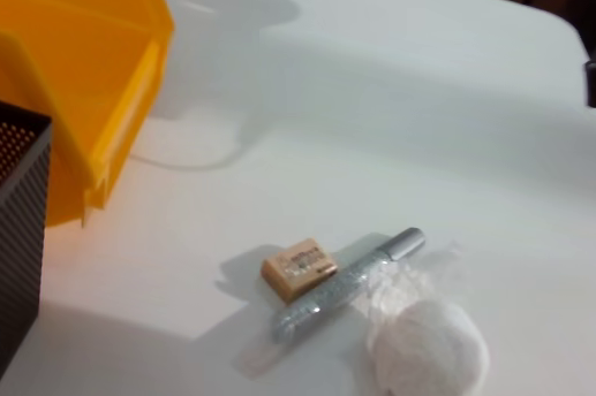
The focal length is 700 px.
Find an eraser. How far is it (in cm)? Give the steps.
Position in the image: (299, 268)
Opposite edges: (269, 286), (323, 250)
Size in pixels = sqrt((323 - 269)**2 + (286 - 250)**2) = 65 px
Real size ~ 3.4 cm
Distance from the camera = focal length * real size / size in pixels = 700 * 3.4 / 65 = 36.6 cm
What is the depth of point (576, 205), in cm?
45.4
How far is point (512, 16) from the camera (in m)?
0.658
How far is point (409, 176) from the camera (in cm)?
43.8
